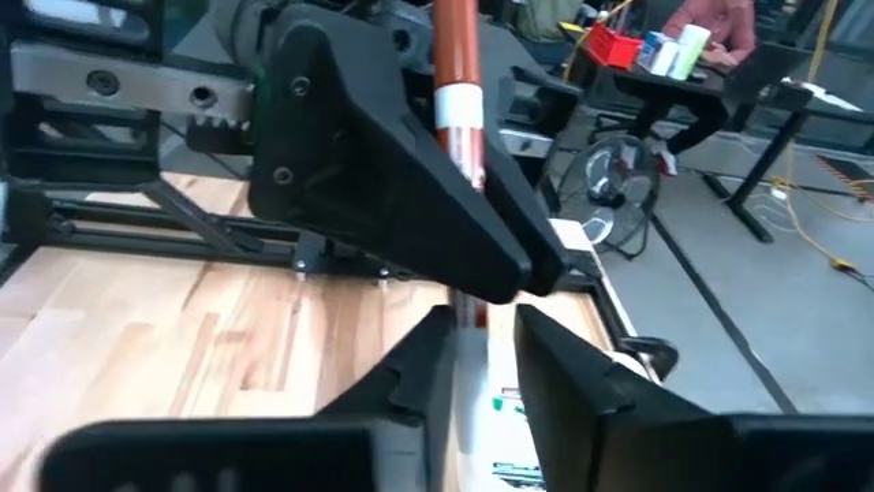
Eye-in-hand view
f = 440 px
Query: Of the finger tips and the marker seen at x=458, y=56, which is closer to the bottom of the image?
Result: the finger tips
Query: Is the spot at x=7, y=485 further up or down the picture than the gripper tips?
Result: down
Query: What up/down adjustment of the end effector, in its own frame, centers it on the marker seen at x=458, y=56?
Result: up 61 mm
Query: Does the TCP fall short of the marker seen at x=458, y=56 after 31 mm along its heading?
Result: no
